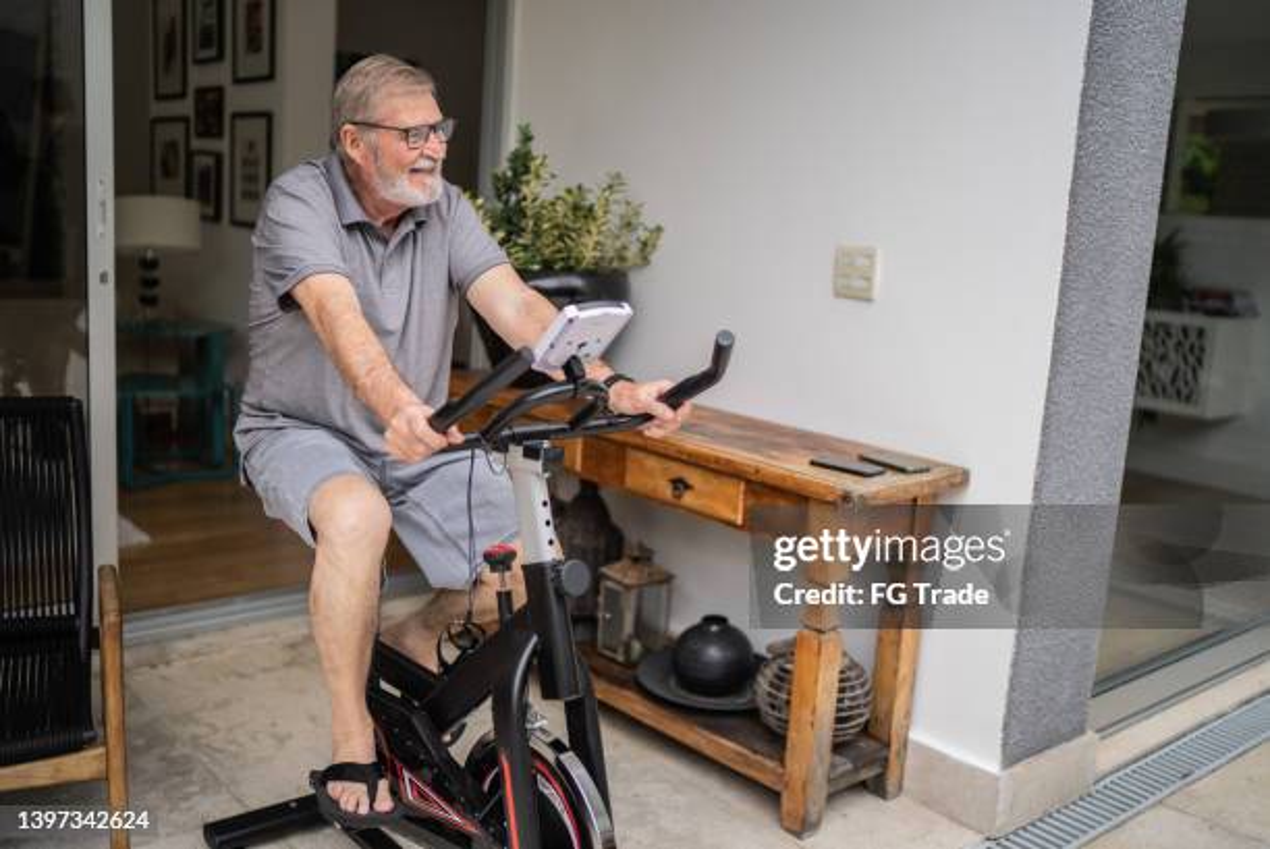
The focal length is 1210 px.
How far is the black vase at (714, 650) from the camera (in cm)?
288.9
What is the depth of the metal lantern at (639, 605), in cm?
314.1
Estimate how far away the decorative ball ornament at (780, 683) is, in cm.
271.5
